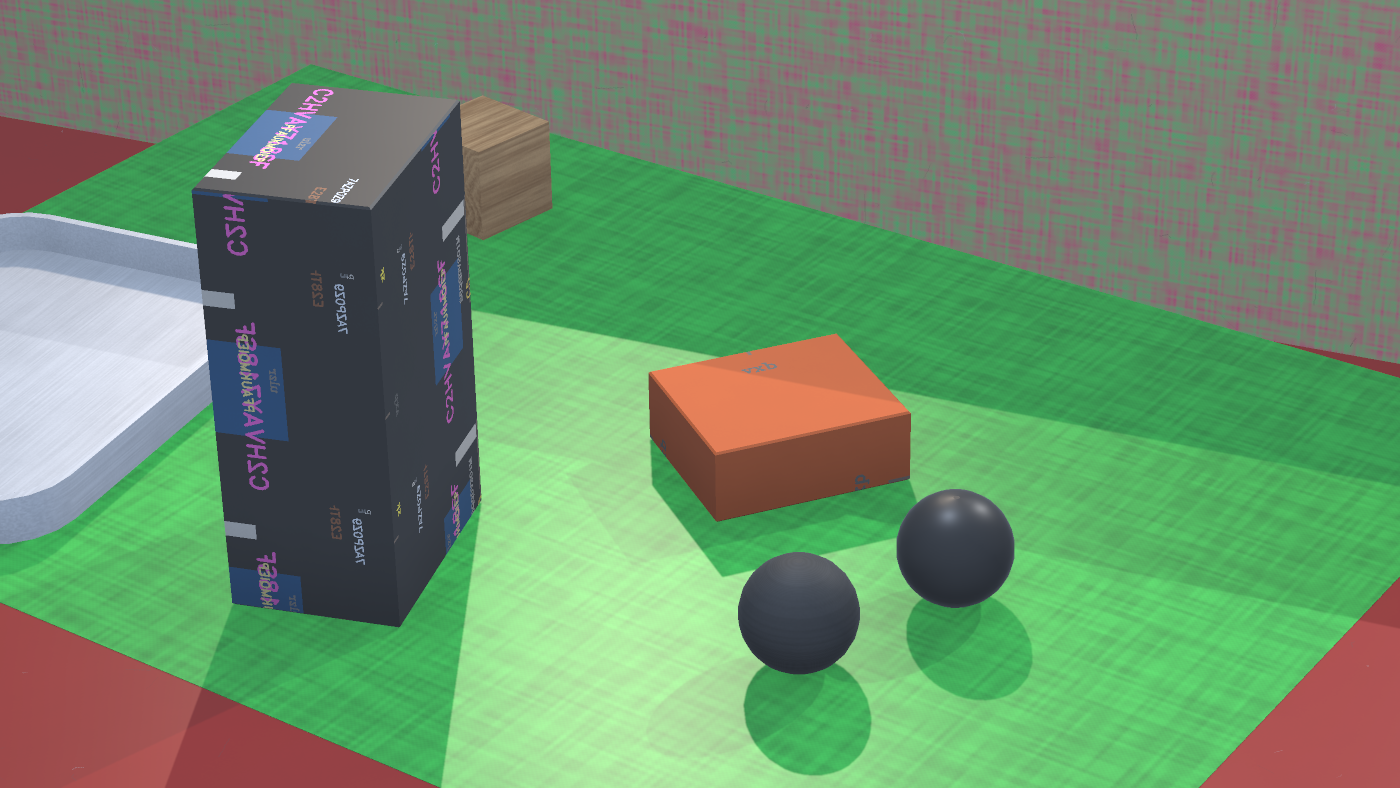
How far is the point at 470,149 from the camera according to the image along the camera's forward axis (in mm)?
1463

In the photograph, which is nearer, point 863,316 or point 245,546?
point 245,546

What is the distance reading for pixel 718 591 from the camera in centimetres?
122.7

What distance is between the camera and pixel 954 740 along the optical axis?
1.142m

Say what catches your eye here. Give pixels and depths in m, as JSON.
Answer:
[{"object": "ball", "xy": [955, 548], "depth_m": 1.188}]

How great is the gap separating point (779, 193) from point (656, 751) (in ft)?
2.441

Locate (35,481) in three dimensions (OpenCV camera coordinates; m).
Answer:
(-0.257, 0.034, 1.297)

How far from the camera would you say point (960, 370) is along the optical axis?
137.0 centimetres

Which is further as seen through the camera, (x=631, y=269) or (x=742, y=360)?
(x=631, y=269)

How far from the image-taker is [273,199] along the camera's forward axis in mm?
1135

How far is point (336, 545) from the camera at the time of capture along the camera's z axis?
119.8 cm

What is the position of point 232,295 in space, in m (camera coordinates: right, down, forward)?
(-0.162, -0.034, 1.158)

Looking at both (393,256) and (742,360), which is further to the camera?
(742,360)

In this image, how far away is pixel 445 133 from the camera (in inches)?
46.92

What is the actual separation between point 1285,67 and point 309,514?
2.267 ft

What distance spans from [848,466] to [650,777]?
198mm

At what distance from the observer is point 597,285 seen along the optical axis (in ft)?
4.728

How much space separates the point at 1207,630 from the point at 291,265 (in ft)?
1.149
